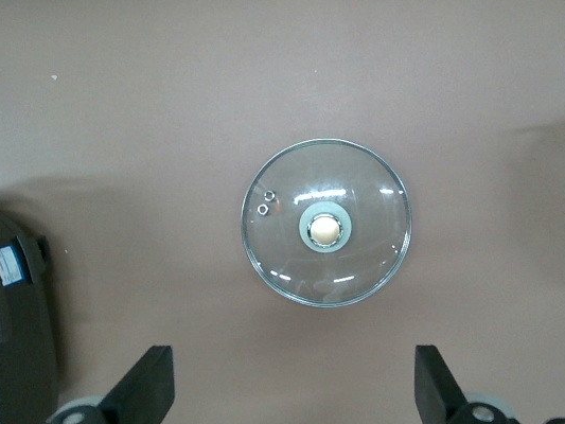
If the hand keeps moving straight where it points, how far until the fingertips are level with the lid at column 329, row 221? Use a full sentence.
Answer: The forward distance from the fingertips along the gripper's axis to the lid at column 329, row 221 is 378 mm.
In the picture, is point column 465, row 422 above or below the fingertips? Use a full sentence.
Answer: In the picture, point column 465, row 422 is below the fingertips.
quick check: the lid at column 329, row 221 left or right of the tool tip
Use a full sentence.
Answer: Aligning the TCP with the lid at column 329, row 221 requires a shift to the right.
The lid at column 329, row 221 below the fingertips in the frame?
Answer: No.
